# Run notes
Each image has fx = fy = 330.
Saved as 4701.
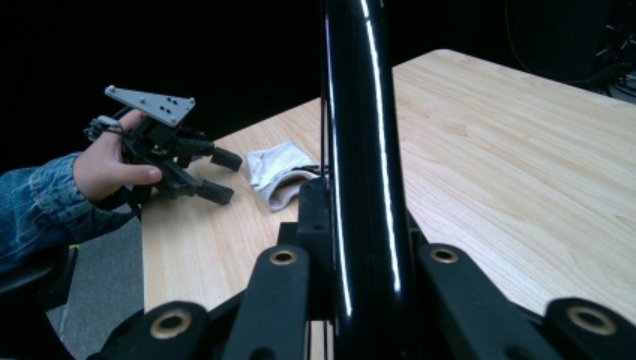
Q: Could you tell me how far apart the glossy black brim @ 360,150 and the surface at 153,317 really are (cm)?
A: about 5.5 centimetres
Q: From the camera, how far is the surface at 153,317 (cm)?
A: about 6.0 centimetres
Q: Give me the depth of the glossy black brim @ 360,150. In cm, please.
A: about 7.7 centimetres
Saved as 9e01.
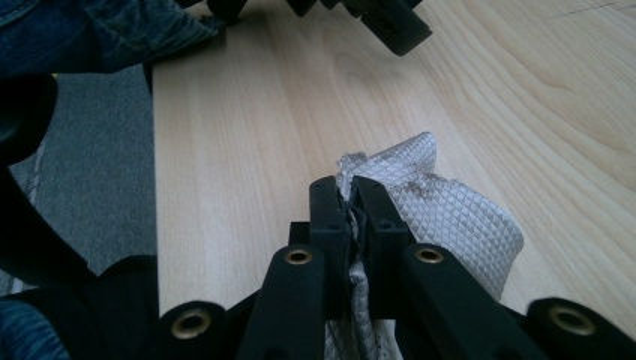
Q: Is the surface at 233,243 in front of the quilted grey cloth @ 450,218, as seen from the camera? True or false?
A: false
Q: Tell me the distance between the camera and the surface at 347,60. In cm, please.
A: about 22.5 centimetres
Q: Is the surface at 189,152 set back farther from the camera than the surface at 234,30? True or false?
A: false
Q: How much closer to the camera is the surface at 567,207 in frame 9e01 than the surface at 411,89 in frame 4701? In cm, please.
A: 37.2 centimetres
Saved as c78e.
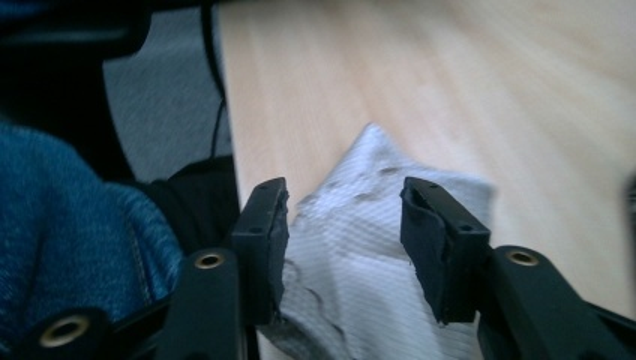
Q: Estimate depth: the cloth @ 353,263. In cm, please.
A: about 14.7 centimetres
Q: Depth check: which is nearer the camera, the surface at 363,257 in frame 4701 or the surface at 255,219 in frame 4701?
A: the surface at 363,257 in frame 4701
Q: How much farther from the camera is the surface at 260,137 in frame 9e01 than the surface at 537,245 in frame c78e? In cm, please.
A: 4.3 centimetres
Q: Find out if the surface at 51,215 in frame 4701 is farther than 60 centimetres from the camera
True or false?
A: false
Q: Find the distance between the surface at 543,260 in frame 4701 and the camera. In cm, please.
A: about 26.9 centimetres
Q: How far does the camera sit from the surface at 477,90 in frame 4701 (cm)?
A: about 49.1 centimetres
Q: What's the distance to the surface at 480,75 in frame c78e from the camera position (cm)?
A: about 21.2 centimetres
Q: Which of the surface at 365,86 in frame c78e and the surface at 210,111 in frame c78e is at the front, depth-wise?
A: the surface at 365,86 in frame c78e
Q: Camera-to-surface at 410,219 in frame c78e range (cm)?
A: about 9.3 centimetres
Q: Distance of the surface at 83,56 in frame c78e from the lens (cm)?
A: about 23.6 centimetres
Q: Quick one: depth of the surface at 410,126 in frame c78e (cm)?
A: about 19.1 centimetres
